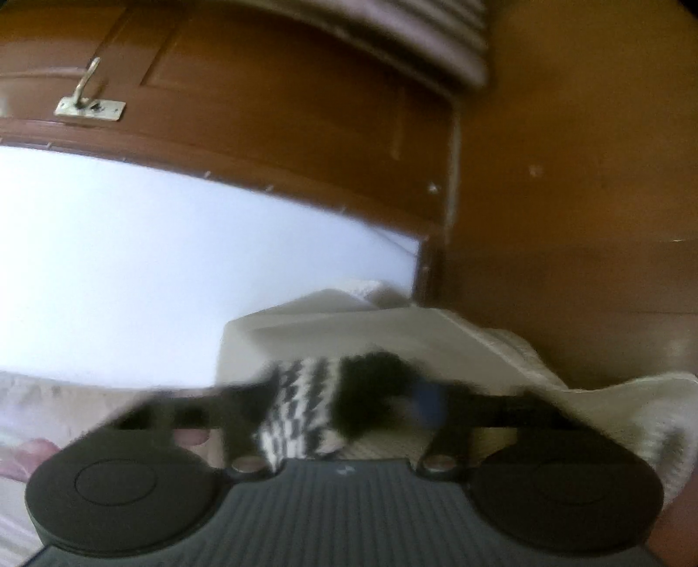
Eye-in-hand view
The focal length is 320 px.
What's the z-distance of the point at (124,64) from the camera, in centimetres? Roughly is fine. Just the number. 47
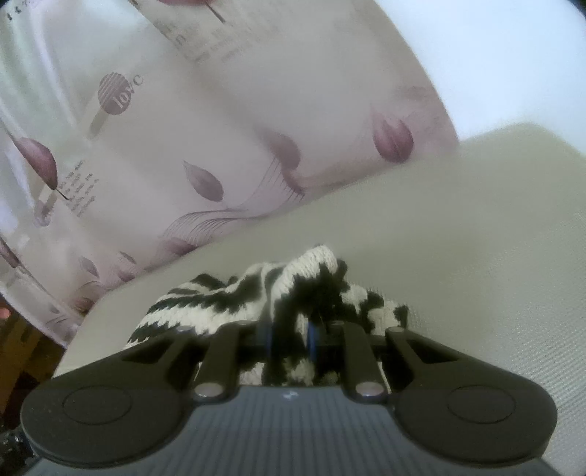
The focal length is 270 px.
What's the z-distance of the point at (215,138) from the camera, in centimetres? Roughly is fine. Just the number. 39
